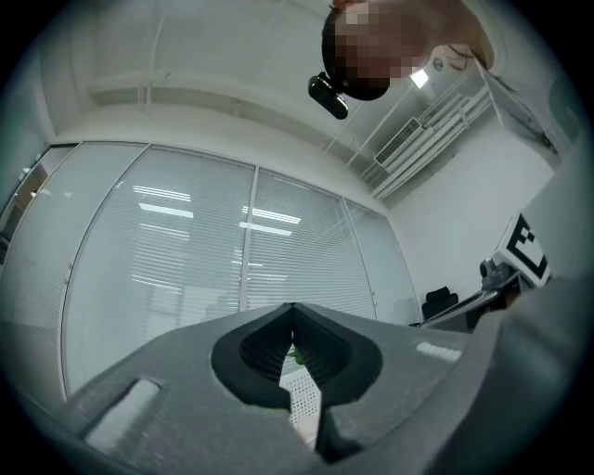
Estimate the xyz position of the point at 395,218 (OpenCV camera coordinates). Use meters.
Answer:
(1.862, -0.355, 2.319)

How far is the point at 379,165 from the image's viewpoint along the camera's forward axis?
2.280m

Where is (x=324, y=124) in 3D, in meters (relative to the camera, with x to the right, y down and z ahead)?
(0.411, -1.706, 1.767)

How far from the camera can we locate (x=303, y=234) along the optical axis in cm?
112.7

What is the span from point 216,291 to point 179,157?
1.171m

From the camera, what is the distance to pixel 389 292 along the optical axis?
4.258 ft

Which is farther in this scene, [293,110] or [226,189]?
[293,110]

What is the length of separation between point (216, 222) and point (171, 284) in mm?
453

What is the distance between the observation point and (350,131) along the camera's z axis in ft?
6.421

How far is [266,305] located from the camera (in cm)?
73.9

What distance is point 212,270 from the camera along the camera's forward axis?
26.96 inches

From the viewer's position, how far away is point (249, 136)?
4.859 ft

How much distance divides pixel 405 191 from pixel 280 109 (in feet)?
8.341

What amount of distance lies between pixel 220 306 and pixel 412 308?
83.38 inches

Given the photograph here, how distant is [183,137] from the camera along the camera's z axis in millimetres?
995

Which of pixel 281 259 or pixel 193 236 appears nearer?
pixel 193 236

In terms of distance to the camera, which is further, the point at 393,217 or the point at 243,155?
the point at 393,217

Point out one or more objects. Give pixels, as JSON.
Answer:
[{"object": "basket", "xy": [303, 397]}]
